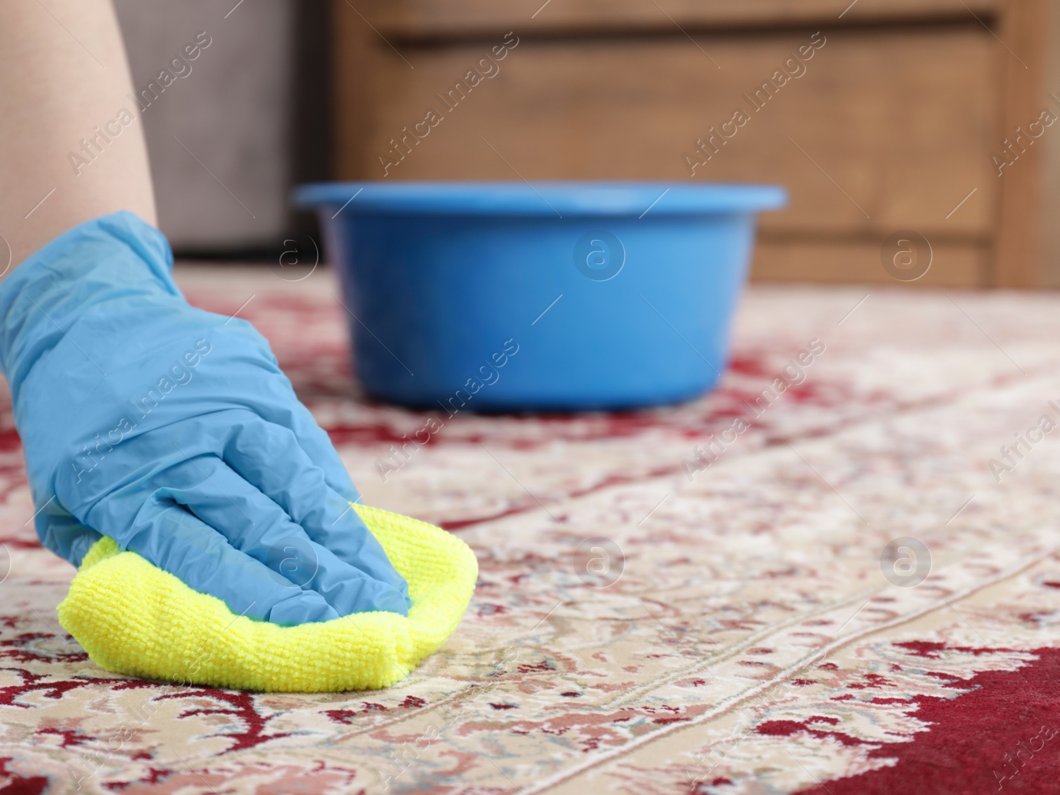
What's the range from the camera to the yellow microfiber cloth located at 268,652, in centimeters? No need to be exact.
Approx. 66 cm.
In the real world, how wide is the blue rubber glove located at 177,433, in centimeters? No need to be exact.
Approx. 11 cm.
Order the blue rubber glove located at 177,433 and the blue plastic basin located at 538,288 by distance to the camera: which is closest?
The blue rubber glove.
